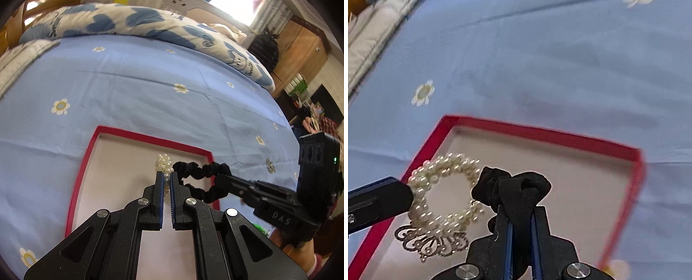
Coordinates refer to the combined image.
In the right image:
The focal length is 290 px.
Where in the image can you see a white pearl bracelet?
[445,192]

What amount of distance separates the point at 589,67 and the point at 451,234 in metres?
0.20

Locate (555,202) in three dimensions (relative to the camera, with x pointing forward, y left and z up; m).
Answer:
(0.214, -0.027, -0.046)

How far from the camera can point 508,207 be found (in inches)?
4.55

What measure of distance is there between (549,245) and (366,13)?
2.999 feet

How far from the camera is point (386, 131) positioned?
40.6 centimetres

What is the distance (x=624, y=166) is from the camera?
0.20m

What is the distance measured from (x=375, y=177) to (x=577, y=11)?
33.7 centimetres

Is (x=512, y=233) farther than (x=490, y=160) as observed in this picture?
No

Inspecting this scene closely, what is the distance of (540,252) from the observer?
91mm

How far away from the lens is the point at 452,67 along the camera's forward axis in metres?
0.41

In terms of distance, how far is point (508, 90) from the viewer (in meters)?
0.32

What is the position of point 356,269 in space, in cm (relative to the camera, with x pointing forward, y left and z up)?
(24.5, 16.6, -13.3)

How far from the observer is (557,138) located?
0.756ft

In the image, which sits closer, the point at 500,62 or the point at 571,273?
the point at 571,273

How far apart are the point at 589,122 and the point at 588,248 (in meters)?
0.11

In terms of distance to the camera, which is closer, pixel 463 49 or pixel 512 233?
pixel 512 233

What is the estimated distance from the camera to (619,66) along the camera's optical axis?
25.7cm
